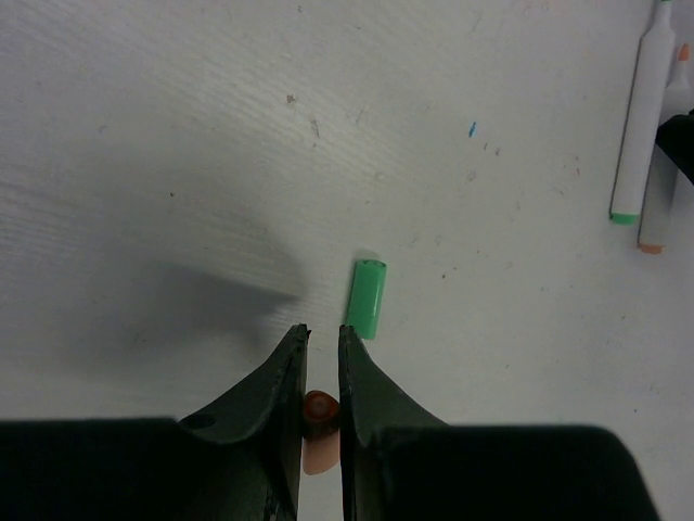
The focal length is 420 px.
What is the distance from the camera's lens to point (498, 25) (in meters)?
0.161

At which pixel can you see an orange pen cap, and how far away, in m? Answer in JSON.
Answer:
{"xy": [319, 411], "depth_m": 0.113}

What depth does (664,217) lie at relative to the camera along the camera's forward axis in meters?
0.240

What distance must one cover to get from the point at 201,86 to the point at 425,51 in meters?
0.080

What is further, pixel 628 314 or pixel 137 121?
pixel 628 314

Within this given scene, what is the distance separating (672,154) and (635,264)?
0.073m

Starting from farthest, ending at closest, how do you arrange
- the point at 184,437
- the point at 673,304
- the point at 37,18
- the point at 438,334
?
1. the point at 673,304
2. the point at 438,334
3. the point at 37,18
4. the point at 184,437

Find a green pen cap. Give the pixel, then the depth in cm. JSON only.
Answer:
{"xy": [367, 296], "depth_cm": 16.7}

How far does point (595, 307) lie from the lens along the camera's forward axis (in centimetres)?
25.4

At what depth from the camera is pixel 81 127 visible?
11.4 cm

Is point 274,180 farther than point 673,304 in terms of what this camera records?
No

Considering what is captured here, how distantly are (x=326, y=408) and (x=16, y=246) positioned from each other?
9.7cm

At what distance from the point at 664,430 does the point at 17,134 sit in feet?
1.563

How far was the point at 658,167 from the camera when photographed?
230mm

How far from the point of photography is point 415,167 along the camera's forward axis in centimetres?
16.5

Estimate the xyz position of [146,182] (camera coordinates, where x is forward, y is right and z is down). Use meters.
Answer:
(0.126, -0.062, -0.024)

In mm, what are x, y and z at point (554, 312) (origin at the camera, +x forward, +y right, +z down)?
(237, 113, 27)

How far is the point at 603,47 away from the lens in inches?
7.41

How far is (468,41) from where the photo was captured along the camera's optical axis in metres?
0.158
